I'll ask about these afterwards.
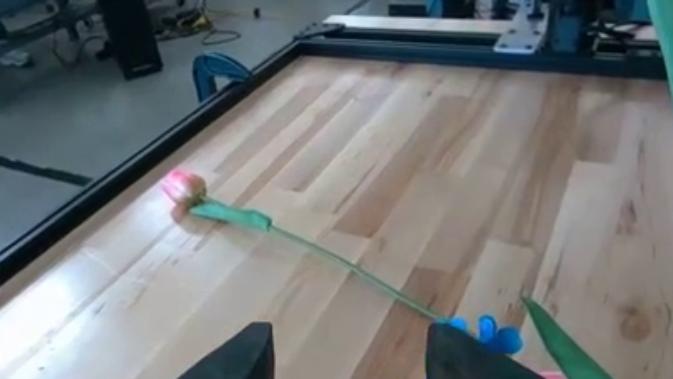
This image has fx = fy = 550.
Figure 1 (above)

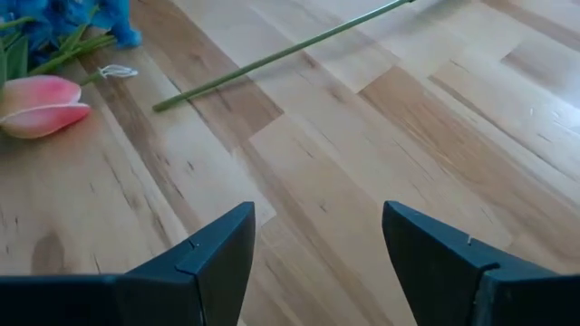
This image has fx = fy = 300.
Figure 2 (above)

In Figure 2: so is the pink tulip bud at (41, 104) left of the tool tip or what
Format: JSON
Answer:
{"estimate": true}
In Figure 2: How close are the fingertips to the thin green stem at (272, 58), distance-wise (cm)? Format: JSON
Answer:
{"estimate_cm": 14.0}
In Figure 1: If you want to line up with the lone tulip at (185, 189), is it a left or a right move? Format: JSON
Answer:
{"estimate": "left"}
